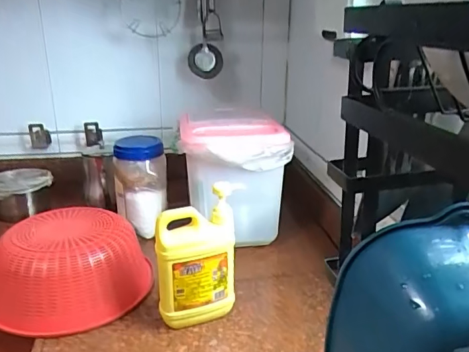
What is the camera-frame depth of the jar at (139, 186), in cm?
98.8
